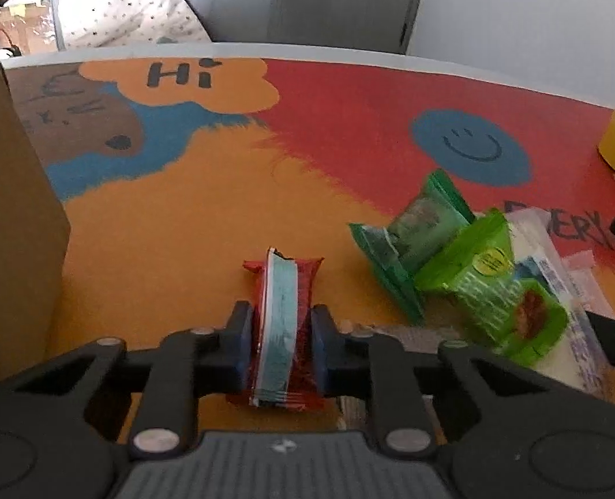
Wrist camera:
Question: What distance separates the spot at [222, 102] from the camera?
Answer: 0.277 m.

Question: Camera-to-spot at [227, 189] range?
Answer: 0.223 m.

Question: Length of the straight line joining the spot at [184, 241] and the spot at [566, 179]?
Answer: 0.275 m.

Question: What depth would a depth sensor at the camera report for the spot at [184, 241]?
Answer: 0.196 m.

